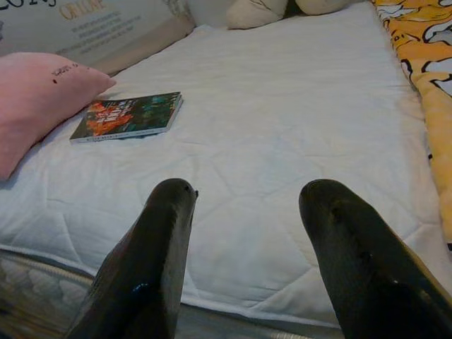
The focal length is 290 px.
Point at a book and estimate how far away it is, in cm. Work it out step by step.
Location: (128, 115)
Edge pixels: (79, 122), (176, 112)
Span in the image = sqrt((176 - 79)**2 + (122 - 112)**2) = 98 px
Physical span ~ 19.8 cm
Depth = focal length * physical span / span in the image = 290 * 19.8 / 98 = 58.6 cm
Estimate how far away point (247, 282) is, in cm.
29.7
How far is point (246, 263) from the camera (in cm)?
30.2
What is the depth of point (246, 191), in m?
0.353
